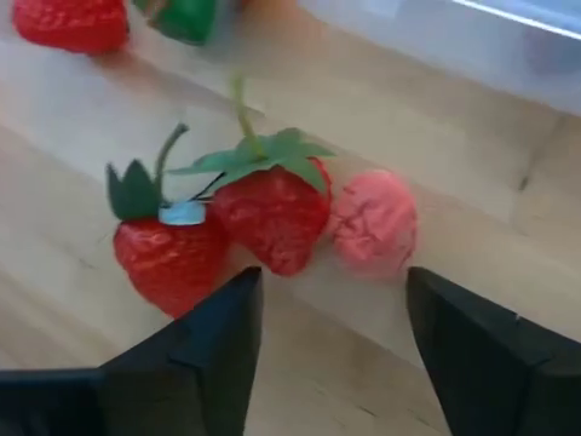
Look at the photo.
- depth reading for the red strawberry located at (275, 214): 3.9 inches
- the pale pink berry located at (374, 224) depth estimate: 4.0 inches
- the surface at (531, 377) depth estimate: 2.3 inches
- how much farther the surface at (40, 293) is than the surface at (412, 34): 0.9 inches
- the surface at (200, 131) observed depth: 5.3 inches
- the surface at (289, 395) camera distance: 4.5 inches
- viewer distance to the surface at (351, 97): 4.8 inches
